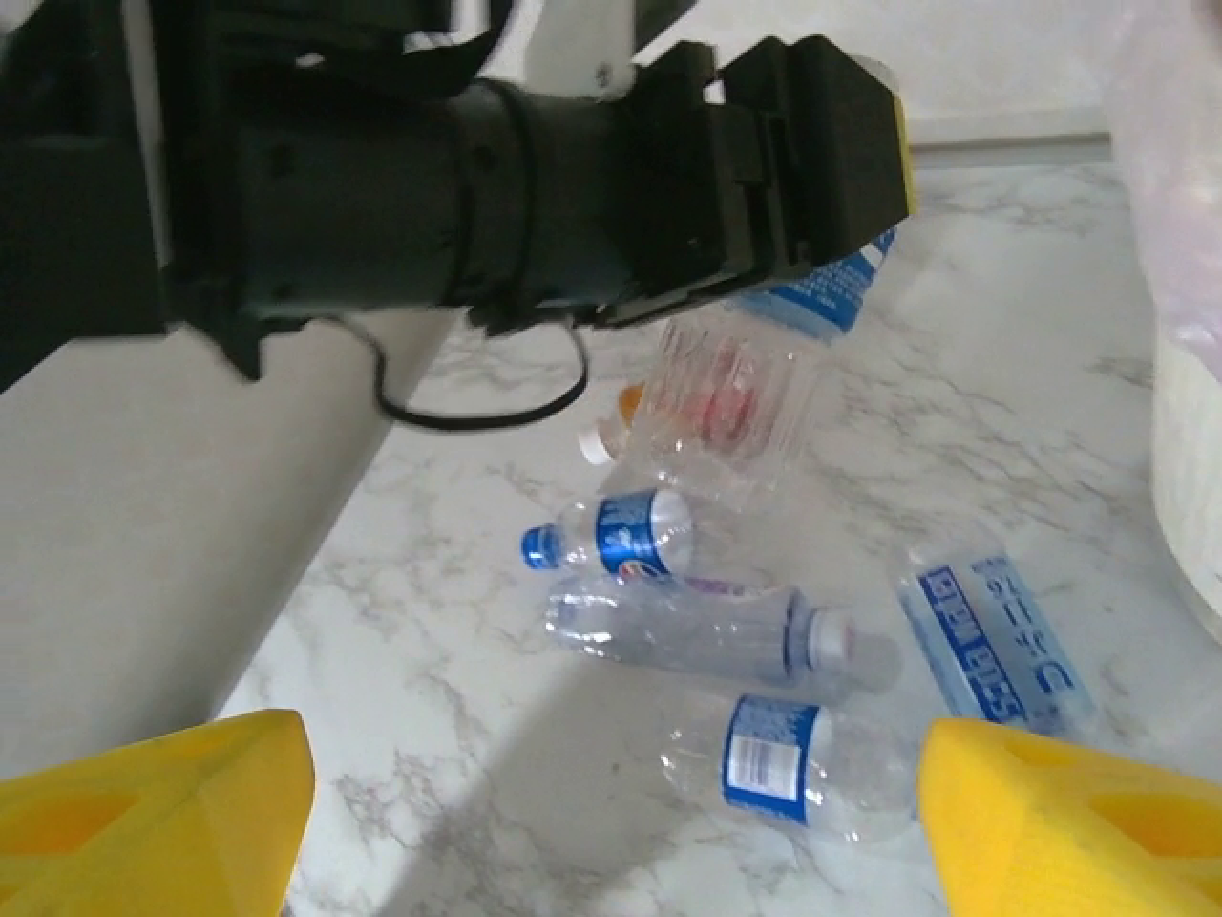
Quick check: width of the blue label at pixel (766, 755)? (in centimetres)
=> About 3.9 cm.
